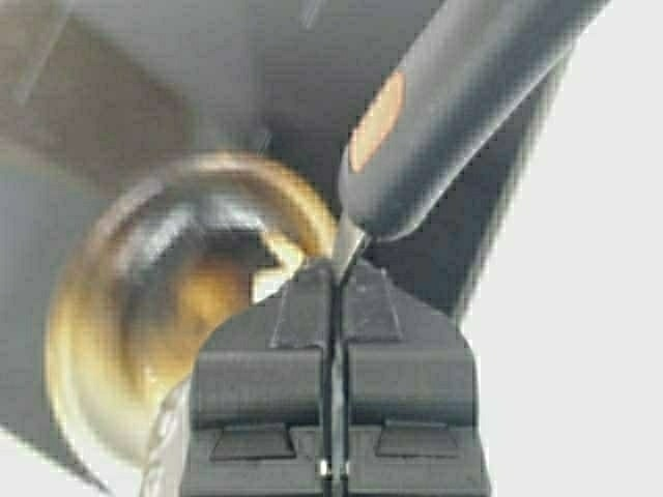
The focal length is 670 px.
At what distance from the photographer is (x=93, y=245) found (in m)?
0.406

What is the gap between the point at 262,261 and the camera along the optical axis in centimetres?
40.0

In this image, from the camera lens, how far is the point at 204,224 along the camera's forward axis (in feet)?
1.336

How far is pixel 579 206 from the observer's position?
0.343 metres

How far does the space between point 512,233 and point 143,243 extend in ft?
0.725

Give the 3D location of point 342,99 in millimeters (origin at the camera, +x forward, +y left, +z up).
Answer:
(409, 10, 81)

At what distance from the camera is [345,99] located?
0.409 metres

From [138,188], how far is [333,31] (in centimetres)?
15.8

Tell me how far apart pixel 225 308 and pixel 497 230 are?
0.561 feet

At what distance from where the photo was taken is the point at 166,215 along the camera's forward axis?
0.406m

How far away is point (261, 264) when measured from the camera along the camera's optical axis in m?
0.400

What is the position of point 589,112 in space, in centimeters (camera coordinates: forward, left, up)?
(35.5, -12.4, 6.4)

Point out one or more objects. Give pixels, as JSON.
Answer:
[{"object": "spatula", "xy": [456, 115]}]

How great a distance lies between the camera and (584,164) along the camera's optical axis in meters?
0.348

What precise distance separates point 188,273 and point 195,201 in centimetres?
4.7
